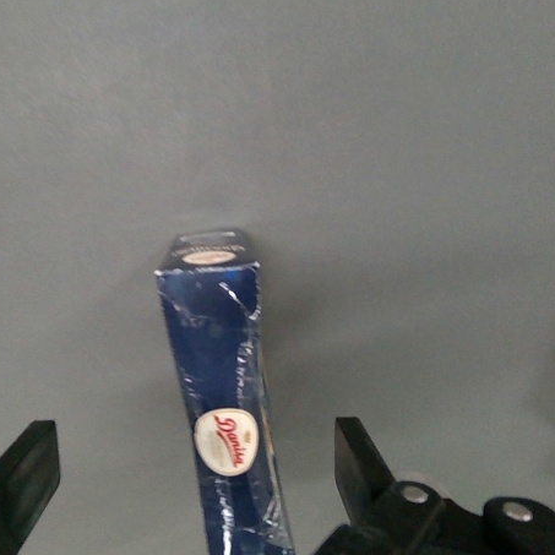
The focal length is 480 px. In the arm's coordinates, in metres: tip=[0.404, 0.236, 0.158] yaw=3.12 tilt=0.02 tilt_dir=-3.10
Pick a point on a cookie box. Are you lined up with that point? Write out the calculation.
Cookie box: at (222, 419)
Where the gripper would land: (196, 384)
Gap right in the picture ≈ 0.011 m
Gap up in the picture ≈ -0.016 m
Picture right, in the arm's axes = (cos(yaw), sin(yaw)) = (cos(3.12), sin(3.12)) = (-1.000, 0.022)
Picture up, in the arm's axes = (-sin(yaw), cos(yaw)) = (-0.022, -1.000)
Move = gap right × picture right + gap up × picture up = 0.011 × (-1.000, 0.022) + (-0.016) × (-0.022, -1.000) = (-0.011, 0.016) m
Goal = tip + move = (0.404, 0.236) + (-0.011, 0.016) = (0.393, 0.252) m
Length of the move = √((-0.011)² + 0.016²) = 0.019 m
Lined up (within 0.02 m)? 0.019 < 0.02, so yes
